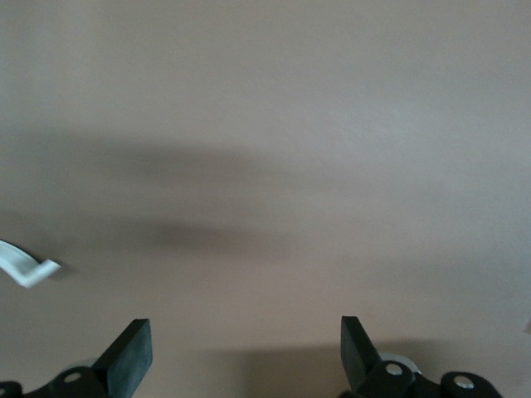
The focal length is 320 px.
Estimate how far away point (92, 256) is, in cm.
33.9
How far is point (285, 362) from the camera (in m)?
0.380
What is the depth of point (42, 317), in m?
0.350
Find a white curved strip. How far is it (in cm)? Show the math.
Location: (26, 270)
Edges: (18, 284), (30, 255)
Apparent size = sqrt((30 - 18)^2 + (284 - 255)^2) = 31 px
True size ≈ 3.1 cm
Depth = focal length * true size / apparent size = 320 * 3.1 / 31 = 32.0 cm
